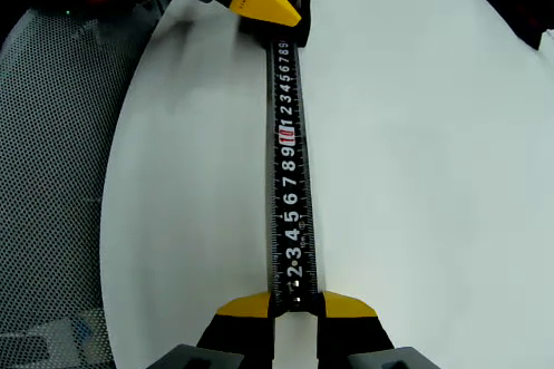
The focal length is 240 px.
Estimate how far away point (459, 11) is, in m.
0.216
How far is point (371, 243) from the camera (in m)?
0.135
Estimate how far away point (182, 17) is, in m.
0.214
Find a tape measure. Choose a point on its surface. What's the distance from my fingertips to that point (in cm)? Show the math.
Where the fingertips would meet: at (303, 283), depth ~ 12.5 cm
Tape measure: at (292, 249), depth ~ 11.5 cm
Ahead = object depth - fingertip depth = 11.5 - 12.5 = -1.0 cm
Right of the fingertips ~ -0.6 cm
Down from the fingertips ~ -2.5 cm
Distance = sqrt(ahead**2 + right**2 + down**2) = sqrt((-1.0)**2 + (-0.6)**2 + (-2.5)**2) = 2.8 cm
